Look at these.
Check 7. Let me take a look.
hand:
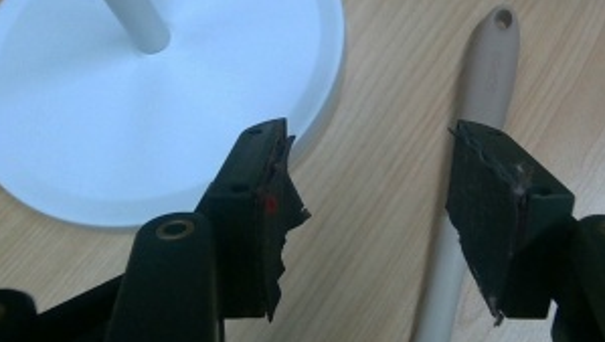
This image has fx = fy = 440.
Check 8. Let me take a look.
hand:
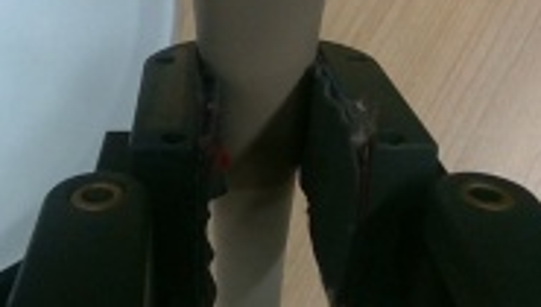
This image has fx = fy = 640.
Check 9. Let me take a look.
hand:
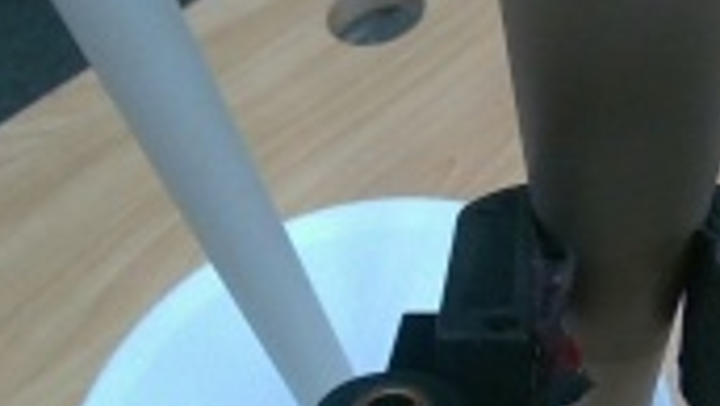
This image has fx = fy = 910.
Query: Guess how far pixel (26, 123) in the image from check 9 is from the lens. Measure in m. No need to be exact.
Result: 0.47 metres
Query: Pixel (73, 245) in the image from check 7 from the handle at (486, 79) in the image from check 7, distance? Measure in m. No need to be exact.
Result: 0.22 metres
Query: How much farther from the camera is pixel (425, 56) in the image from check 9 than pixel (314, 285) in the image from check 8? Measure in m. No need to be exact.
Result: 0.22 metres
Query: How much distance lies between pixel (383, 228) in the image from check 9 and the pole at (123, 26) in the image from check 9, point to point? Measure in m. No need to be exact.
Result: 0.20 metres
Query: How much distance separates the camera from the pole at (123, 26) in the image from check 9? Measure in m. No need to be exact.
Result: 0.18 metres
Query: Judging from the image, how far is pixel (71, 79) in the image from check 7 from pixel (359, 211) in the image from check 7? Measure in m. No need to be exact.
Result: 0.17 metres
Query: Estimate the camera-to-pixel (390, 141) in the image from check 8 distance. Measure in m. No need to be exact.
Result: 0.08 metres
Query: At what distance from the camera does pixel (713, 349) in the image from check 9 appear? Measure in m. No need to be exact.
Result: 0.09 metres
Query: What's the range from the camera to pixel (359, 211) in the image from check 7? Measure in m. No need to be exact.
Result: 0.21 metres
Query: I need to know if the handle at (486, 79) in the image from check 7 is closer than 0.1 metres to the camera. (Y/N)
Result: N
